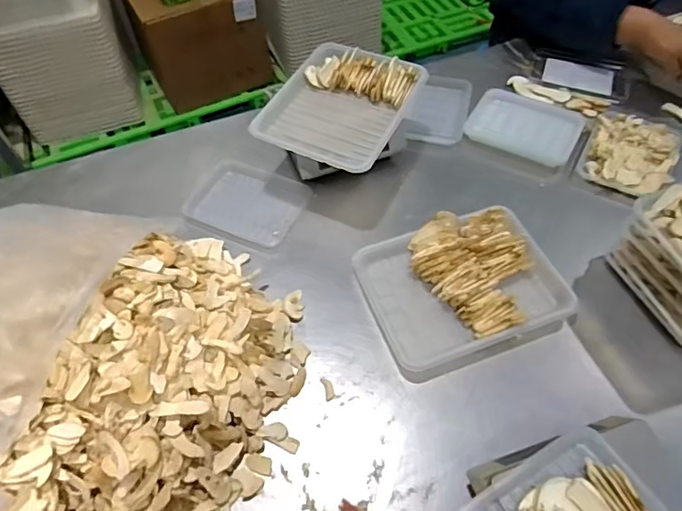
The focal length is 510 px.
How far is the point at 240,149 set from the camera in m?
0.923

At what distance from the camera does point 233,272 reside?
0.766 metres

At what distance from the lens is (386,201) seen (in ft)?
2.843

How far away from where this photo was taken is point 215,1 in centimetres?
187.2

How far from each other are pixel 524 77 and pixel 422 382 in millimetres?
677

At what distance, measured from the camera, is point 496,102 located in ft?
3.177

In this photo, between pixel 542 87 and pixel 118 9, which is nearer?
pixel 542 87

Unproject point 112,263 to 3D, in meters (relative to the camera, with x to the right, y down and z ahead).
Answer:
(-0.272, 0.010, 0.611)

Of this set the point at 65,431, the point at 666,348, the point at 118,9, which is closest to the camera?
the point at 65,431

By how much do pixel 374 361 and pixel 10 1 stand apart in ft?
5.816

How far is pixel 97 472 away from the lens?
0.533 m

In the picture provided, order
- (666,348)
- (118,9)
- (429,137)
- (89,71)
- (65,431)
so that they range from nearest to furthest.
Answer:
(65,431) → (666,348) → (429,137) → (89,71) → (118,9)

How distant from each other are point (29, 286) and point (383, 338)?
438mm

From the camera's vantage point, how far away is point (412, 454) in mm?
616

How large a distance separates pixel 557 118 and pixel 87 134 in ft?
5.741

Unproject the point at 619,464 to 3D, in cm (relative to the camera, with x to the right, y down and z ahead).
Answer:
(26.9, 20.2, 49.7)

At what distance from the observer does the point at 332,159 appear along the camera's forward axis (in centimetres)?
77.3

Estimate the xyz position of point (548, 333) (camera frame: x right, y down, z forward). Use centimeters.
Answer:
(28.0, 10.5, 69.4)

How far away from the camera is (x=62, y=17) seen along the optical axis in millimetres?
1738

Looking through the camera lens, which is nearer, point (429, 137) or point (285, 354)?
point (285, 354)

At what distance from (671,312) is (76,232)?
77.7cm

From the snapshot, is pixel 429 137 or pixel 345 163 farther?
pixel 429 137

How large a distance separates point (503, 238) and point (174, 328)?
47.6 cm
